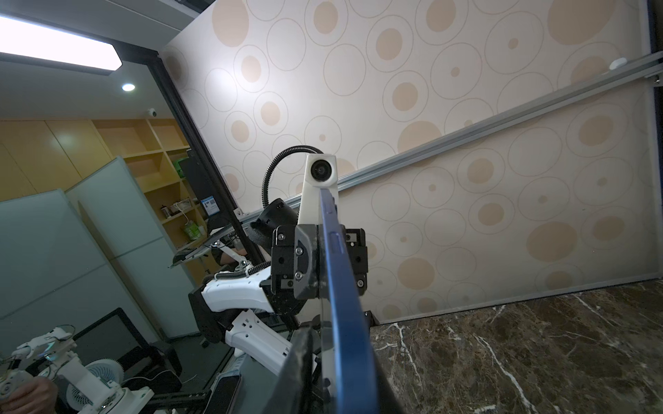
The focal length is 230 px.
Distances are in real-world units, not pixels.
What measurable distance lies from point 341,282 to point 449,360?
0.607 meters

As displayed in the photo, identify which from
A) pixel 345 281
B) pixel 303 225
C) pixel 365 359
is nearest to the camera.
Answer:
pixel 365 359

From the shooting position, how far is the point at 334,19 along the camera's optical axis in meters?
0.538

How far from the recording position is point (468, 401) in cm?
44.6

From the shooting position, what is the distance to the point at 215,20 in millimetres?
596

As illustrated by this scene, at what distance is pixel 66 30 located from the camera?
45.3 centimetres

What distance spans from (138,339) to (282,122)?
1920 mm

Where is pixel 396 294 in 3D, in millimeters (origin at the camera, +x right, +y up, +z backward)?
(204, -264, -728)

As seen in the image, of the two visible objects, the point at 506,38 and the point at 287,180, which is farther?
the point at 287,180

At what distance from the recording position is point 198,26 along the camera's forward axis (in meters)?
0.611

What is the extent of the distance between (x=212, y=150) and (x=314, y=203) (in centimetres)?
60.1

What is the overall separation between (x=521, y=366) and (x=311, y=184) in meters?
0.556

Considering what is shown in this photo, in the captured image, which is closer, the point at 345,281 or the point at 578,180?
the point at 345,281

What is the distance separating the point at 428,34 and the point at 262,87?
0.417 metres

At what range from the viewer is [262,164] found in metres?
0.692

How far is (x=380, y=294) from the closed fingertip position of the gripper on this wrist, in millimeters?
699

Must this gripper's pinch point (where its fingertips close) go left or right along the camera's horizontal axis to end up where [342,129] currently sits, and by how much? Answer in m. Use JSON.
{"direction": "right", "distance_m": 0.029}

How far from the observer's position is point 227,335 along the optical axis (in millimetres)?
453

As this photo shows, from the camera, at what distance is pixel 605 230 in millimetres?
545

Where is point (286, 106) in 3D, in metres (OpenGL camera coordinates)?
(-0.121, 0.247, -0.623)

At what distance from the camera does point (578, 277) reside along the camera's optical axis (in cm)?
59.0

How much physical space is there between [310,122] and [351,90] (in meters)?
0.127

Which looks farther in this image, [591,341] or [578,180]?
[578,180]

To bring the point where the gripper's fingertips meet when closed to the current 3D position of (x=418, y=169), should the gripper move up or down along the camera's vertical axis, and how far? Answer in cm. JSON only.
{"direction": "up", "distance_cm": 13.6}

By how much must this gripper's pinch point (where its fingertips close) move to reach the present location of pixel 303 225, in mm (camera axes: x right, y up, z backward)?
(-27, 31, -137)

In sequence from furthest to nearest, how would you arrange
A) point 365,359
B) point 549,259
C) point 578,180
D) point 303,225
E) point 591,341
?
point 549,259, point 578,180, point 591,341, point 303,225, point 365,359

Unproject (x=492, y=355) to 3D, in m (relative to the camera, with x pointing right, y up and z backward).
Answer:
(0.347, -0.304, -0.499)
